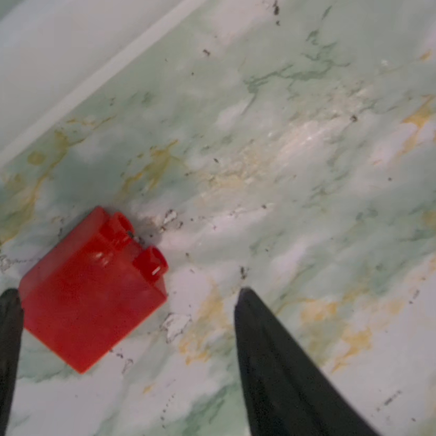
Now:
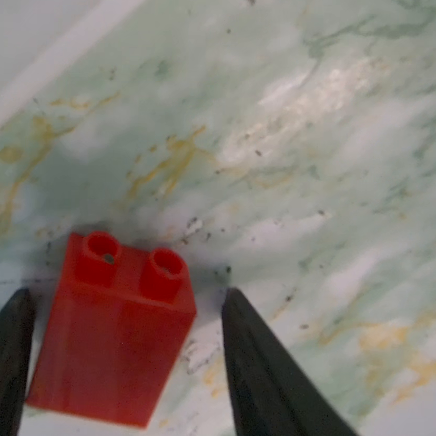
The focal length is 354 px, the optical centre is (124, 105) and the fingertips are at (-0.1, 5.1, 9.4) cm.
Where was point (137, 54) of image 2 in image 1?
[130, 88]
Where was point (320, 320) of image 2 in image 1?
[269, 295]
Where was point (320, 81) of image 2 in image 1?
[257, 109]
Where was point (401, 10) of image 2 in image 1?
[309, 62]
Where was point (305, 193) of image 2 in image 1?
[251, 191]
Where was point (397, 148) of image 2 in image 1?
[315, 158]
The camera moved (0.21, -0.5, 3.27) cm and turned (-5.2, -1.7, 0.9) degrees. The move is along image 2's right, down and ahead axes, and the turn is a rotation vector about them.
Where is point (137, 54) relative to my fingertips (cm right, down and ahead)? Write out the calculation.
Match in image 1: (130, 88)
Lens distortion: small
Corrected for the turn = (130, 88) rotated by (5.2, 1.7, -0.9) degrees = (140, 55)
Disparity in x = 140 - 137 = 3 px, too small to triangulate
Estimated depth ~ 7.7 cm
Right of the camera = (x - centre x) * depth / focal length = (137 - 124) * 7.7 / 354 = 0.3 cm
Down from the camera = (y - centre y) * depth / focal length = (54 - 105) * 7.7 / 354 = -1.1 cm
From the fingertips = (right, down, depth) - fingertips = (0.3, -1.1, 7.7) - (-0.1, 5.1, 9.4) = (0.4, -6.2, -1.7) cm
If I closed now, would that point be between the fingertips? no
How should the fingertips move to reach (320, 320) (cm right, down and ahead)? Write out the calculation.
Match in image 1: (269, 295)
Lens distortion: small
Corrected for the turn = (269, 295) rotated by (5.2, 1.7, -0.9) degrees = (278, 255)
Disparity in y = 255 - 320 = -65 px
Pixels from centre = 255 - 105 = 150 px
Depth = (focal length * move down - pixels from centre * move ahead) / disparity = (354 * (-0.5) - 150 * 3.27) / (-65) = (-177 - 490.5) / (-65) = -667.5 / (-65) = 10.3 cm
Right of the camera ~ 5.7 cm
Down from the camera ~ 5.9 cm
From the fingertips = (right, down, depth) - fingertips = (5.7, 5.9, 10.3) - (-0.1, 5.1, 9.4) = (5.8, 0.8, 0.9) cm
If I closed now, would that point be between the fingertips? no
